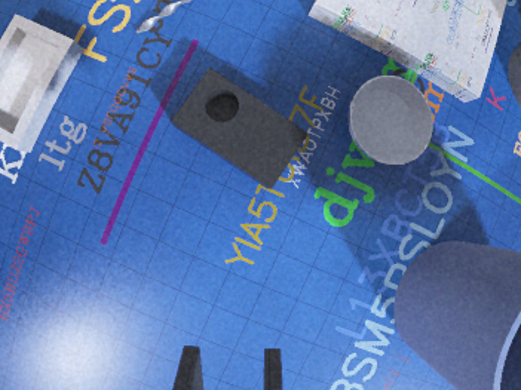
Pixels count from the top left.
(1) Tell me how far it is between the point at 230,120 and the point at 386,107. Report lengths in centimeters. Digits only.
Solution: 10
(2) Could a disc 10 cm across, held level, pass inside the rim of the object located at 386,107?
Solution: No.
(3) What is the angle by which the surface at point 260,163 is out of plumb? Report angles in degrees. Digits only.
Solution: 90
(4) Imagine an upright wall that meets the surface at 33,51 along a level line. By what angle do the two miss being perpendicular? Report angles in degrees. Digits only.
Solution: 0
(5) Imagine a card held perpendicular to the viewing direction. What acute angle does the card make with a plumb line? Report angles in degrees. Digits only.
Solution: 84
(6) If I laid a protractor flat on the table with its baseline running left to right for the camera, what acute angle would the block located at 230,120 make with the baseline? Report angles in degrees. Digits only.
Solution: 34
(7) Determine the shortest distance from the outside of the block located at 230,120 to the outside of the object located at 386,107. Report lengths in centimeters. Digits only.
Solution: 3
